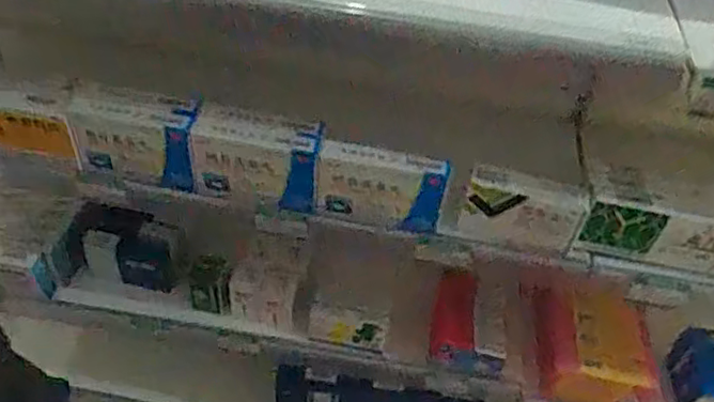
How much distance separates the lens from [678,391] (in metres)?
0.89

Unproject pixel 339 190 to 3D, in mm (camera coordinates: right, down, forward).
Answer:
(-18, -11, 690)

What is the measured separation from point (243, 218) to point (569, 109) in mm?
458

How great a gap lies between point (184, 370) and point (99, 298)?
0.18 meters

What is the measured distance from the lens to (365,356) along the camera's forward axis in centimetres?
91.4

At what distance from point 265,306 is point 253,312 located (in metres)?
0.02

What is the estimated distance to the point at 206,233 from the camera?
0.93 m

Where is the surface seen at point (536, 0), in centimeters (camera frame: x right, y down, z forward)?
(15.9, -17.7, 58.5)

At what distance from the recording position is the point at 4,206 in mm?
932

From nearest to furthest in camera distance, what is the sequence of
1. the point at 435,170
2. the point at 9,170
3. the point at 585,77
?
the point at 435,170 < the point at 9,170 < the point at 585,77

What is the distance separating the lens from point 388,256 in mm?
873

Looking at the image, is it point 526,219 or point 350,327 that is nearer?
point 526,219

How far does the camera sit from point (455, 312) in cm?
86.3

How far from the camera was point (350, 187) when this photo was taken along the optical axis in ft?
2.25

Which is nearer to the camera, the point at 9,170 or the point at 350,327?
the point at 9,170

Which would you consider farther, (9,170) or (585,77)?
(585,77)

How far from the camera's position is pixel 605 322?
2.928 ft

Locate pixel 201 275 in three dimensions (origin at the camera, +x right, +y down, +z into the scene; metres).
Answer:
(-0.221, 0.105, 0.937)

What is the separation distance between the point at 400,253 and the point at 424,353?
14.3 centimetres

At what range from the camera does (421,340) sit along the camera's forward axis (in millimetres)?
885

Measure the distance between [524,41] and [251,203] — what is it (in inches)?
13.09

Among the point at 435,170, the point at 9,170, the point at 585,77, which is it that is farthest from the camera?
the point at 585,77

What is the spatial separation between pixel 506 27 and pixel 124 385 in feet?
2.87
